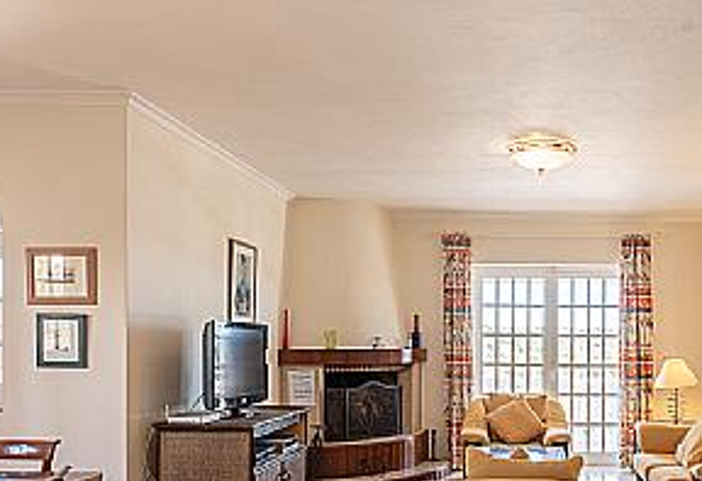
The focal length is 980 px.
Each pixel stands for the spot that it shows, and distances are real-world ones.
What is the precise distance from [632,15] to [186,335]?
375 cm

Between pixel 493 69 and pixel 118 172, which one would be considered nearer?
pixel 493 69

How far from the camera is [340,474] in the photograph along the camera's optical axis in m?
8.76

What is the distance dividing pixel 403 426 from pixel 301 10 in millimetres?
5985

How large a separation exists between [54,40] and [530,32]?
6.88ft

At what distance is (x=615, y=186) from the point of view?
8.10 metres

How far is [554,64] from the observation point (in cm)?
461

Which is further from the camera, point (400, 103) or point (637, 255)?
point (637, 255)

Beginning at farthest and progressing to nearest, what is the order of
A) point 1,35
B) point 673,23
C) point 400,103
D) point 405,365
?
point 405,365, point 400,103, point 1,35, point 673,23

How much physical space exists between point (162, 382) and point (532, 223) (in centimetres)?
511

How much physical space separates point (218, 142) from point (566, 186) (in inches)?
115

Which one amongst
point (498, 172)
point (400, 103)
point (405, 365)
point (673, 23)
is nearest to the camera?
point (673, 23)

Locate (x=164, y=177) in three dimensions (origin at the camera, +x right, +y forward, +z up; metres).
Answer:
(-1.08, 6.29, 0.36)

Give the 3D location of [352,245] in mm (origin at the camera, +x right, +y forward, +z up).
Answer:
(36, 9648, -57)

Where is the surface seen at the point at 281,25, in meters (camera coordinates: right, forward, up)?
(-0.26, 4.29, 0.87)

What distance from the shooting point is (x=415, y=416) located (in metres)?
9.84

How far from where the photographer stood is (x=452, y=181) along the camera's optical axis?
26.8 ft

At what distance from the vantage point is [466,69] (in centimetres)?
478

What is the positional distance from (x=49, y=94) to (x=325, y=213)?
4.16 meters

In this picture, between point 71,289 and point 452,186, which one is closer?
point 71,289

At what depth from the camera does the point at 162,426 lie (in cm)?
581

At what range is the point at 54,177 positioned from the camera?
578cm

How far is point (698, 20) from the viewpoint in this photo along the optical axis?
3.86 meters
